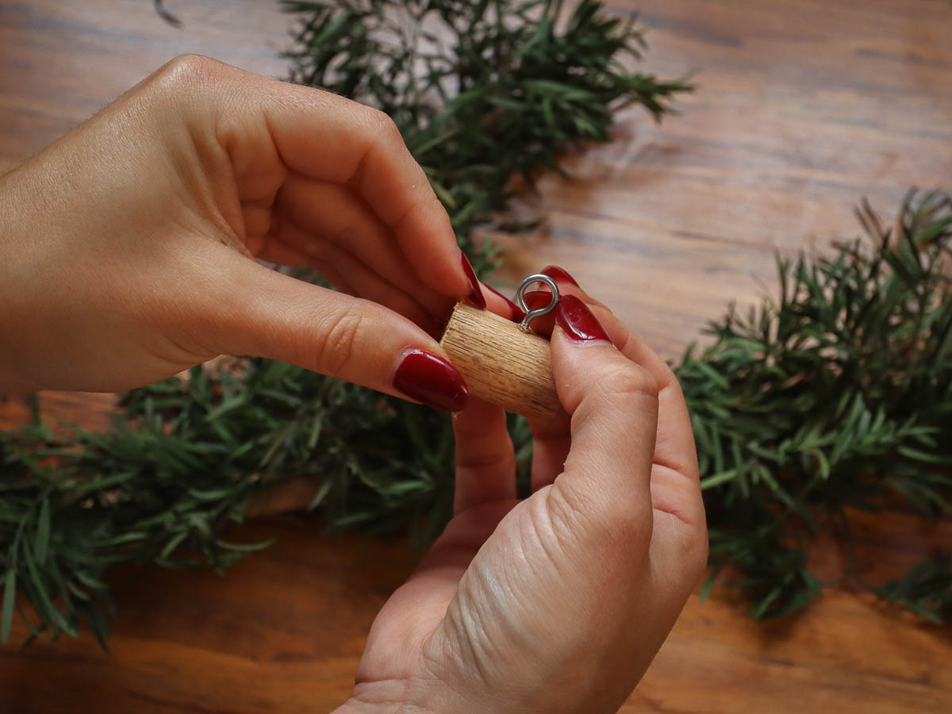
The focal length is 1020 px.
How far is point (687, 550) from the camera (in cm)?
20.0
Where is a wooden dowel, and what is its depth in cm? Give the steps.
Position in the image: (501, 362)
Edge pixels: (451, 316), (558, 412)
Size in the image = √((558 - 451)² + (412 - 316)²) = 144 px
Real size ≈ 2.9 cm
Distance = focal length · real size / size in the image = 1020 · 2.9 / 144 = 20.5 cm
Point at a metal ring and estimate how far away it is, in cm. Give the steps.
Position in the image: (541, 309)
Edge pixels: (523, 328), (547, 275)
Size in the image = √((547 - 523)² + (328 - 275)²) = 58 px
Real size ≈ 1.2 cm
Distance = focal length · real size / size in the image = 1020 · 1.2 / 58 = 21.1 cm
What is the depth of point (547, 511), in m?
0.186
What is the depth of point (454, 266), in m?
0.222
